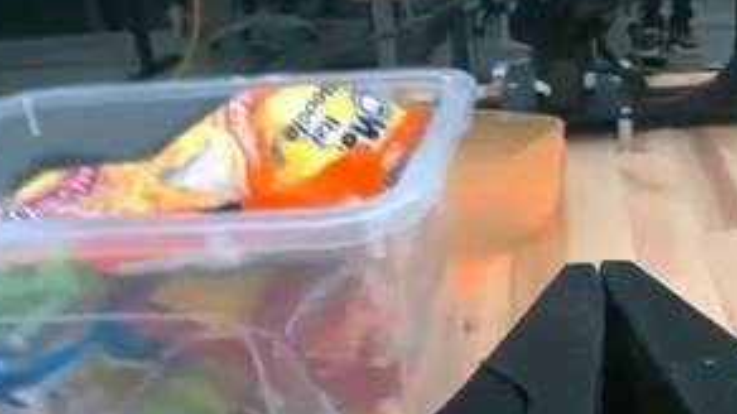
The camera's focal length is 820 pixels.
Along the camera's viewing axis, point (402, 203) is 26.8cm out.
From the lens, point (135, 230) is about 27.8cm away.
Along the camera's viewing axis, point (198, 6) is 444.2cm out.
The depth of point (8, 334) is 32.4cm.
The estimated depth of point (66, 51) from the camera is 463.8cm.
